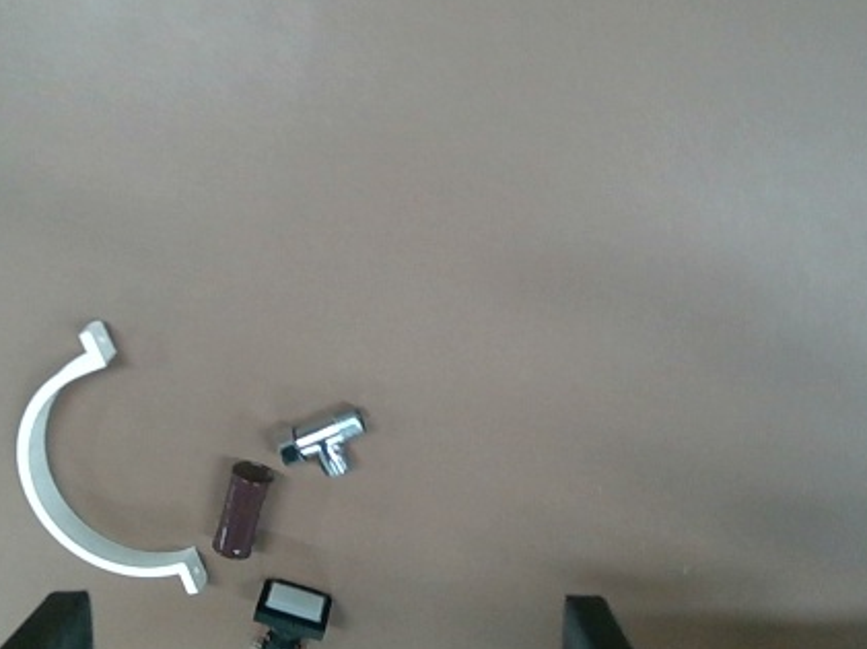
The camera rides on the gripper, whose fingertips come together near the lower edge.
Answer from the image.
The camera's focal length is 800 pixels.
Say whether the metal fitting at (x=318, y=441) is left of the gripper.
1. Yes
2. No
1
Would a 20 centimetres advance of the TCP along its approach vector fall short of the metal fitting at (x=318, y=441)?
1. Yes
2. No
1
